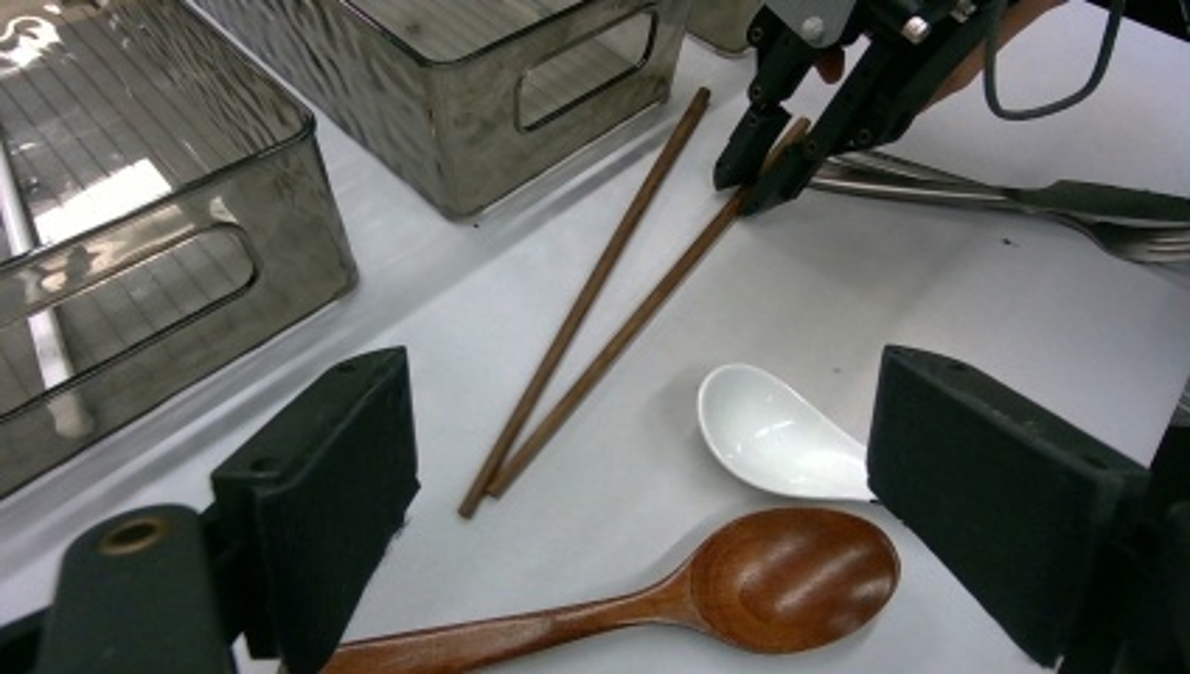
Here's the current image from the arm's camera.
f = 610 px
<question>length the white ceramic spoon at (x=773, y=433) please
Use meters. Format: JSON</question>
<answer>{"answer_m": 0.062}</answer>
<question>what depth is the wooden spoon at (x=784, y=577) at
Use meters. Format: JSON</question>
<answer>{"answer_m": 0.184}</answer>
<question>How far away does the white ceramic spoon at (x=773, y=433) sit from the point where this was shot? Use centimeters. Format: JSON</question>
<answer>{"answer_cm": 21.1}</answer>
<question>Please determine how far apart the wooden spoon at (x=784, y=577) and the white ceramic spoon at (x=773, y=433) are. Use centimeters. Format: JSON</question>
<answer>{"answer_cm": 4.8}</answer>
